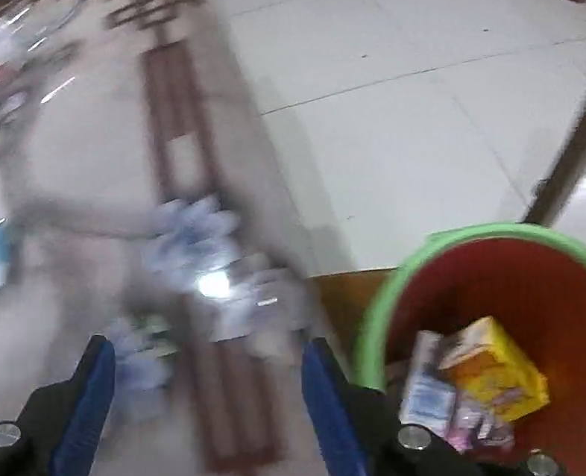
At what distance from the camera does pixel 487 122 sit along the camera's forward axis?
4.119ft

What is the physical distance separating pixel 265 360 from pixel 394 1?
1.72 m

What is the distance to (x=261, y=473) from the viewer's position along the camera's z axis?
0.682 feet

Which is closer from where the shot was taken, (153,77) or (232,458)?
(232,458)

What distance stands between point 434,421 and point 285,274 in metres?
0.25

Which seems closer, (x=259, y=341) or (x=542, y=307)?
(x=259, y=341)

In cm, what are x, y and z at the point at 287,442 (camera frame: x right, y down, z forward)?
(0.0, 10.2, 21.5)

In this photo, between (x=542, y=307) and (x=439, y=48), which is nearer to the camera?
(x=542, y=307)

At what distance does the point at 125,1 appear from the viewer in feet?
1.46

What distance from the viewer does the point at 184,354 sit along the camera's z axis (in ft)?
0.80

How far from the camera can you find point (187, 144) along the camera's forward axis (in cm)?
31.9

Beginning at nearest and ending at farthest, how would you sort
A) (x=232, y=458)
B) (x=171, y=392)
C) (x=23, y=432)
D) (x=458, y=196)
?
(x=23, y=432), (x=232, y=458), (x=171, y=392), (x=458, y=196)

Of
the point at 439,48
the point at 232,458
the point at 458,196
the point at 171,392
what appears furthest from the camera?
the point at 439,48

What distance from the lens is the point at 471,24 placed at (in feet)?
4.89

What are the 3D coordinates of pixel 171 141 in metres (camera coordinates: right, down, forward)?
(-0.087, -0.071, 0.323)

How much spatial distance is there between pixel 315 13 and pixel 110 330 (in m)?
1.62

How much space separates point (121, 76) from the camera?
37.2 centimetres

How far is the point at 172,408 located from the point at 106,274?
99mm

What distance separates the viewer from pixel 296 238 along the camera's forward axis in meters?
0.29

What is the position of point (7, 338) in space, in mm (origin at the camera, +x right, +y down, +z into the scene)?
(-187, 68, 256)

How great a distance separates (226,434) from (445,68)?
144.2 cm

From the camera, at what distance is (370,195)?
3.839 feet

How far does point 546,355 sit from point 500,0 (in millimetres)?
1685
